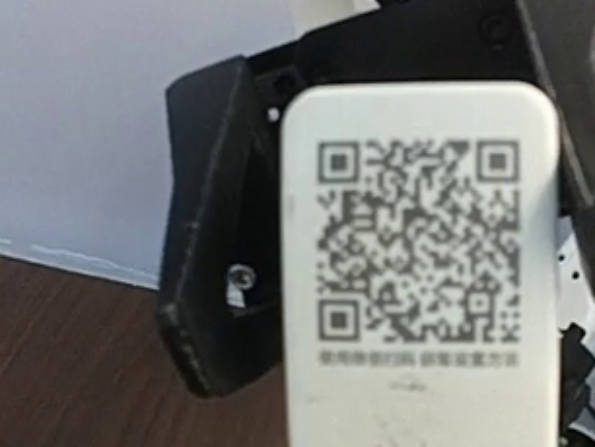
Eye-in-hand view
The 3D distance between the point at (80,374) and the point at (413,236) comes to 530 mm.
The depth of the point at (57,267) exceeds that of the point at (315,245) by 601 mm.
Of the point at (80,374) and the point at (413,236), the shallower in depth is the point at (413,236).
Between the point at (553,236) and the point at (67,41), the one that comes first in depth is the point at (553,236).
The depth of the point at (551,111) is 76 mm.
